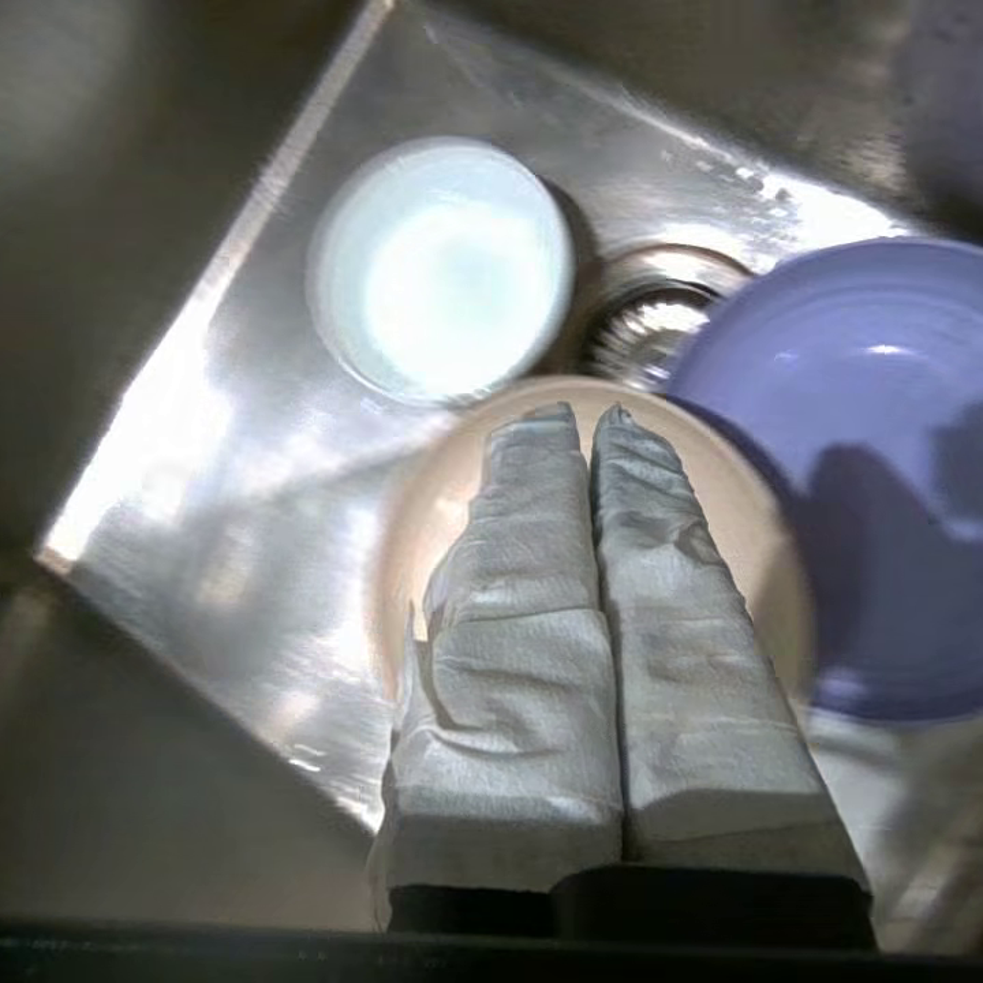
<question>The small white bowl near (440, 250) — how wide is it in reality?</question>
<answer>11.7 cm</answer>
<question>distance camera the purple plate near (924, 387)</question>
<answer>36.8 cm</answer>
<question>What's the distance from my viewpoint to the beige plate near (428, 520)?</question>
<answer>39.1 cm</answer>
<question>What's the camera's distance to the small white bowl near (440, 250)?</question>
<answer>39.7 cm</answer>
